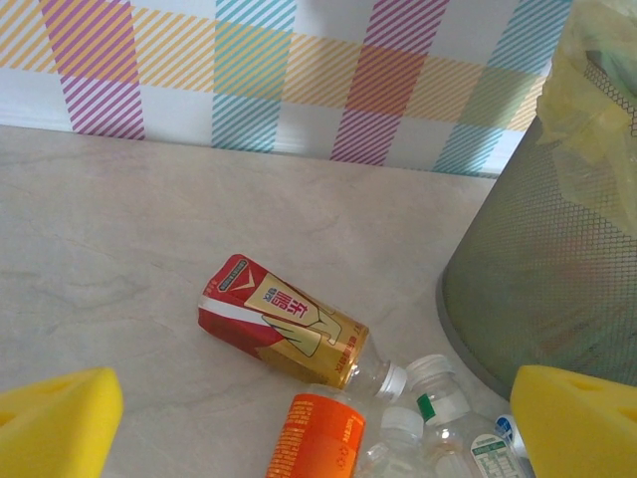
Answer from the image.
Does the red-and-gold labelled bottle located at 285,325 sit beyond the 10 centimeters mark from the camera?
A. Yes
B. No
A.
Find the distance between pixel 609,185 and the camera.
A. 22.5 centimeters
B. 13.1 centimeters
A.
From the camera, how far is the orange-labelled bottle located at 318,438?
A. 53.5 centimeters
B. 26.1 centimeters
B.
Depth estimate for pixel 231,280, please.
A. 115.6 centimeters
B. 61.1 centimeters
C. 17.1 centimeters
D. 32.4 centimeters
D.
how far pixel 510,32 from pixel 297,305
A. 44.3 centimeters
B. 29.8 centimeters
A.
